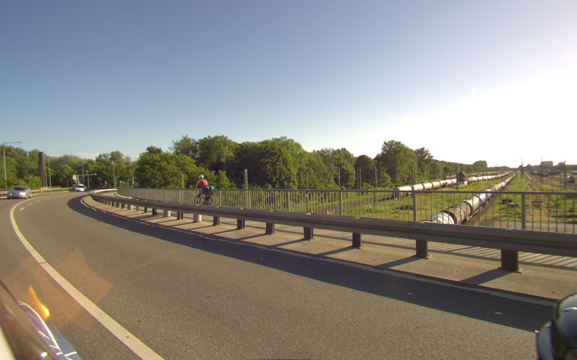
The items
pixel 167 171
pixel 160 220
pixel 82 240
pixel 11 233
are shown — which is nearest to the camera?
pixel 82 240

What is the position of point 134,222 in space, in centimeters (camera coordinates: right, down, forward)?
(-629, 178, 1260)

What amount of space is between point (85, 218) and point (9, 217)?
476cm

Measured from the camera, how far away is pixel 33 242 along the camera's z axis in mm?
8182

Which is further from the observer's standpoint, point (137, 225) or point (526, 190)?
point (137, 225)

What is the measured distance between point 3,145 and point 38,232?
55819 millimetres

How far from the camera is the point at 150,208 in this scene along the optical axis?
519 inches

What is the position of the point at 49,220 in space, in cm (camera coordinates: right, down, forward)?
(-1072, 186, 1371)

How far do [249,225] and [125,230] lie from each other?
13.6 feet

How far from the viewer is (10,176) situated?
61350 millimetres

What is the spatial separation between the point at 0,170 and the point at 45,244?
61.9 m

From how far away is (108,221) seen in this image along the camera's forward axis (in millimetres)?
13397

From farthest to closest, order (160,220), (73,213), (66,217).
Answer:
(73,213)
(66,217)
(160,220)

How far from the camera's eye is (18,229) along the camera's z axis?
10.8 m

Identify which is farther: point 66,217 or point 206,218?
point 66,217

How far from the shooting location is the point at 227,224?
10250mm

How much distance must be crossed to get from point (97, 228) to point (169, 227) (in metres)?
2.87

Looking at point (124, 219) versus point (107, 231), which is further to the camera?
point (124, 219)

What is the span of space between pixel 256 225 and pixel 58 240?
224 inches

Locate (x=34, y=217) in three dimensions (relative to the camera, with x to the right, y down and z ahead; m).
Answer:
(-12.68, 1.91, 15.25)

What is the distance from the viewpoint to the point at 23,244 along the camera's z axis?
7.83m

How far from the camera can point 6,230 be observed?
10616 mm

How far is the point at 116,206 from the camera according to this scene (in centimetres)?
2074
